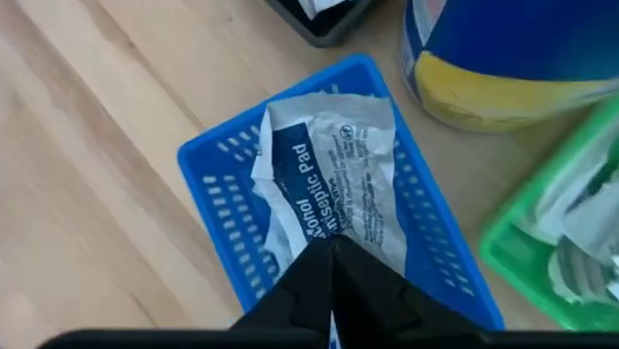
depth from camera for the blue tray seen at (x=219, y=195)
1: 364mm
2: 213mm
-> 2
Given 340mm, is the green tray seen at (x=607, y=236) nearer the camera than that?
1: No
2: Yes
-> 2
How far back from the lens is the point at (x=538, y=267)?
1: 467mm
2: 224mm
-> 2
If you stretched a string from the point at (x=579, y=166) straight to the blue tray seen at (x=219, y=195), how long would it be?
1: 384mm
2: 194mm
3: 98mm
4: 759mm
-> 2
